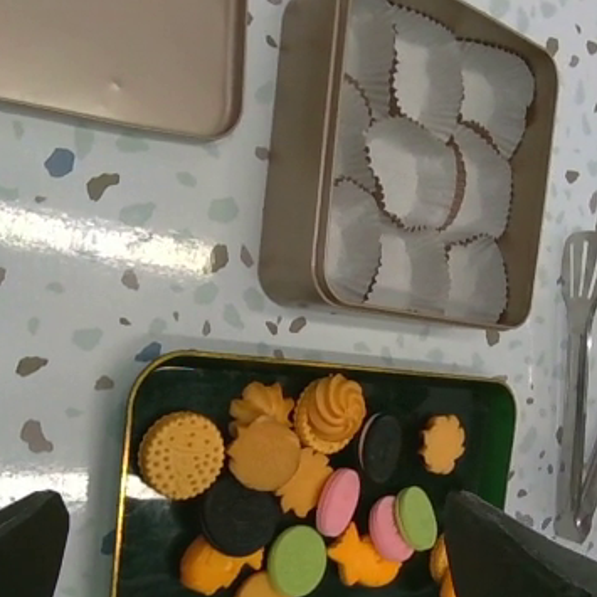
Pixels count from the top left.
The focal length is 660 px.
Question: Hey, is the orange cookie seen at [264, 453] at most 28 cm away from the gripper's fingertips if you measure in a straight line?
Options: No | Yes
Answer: Yes

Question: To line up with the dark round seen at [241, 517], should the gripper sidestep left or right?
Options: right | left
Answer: left

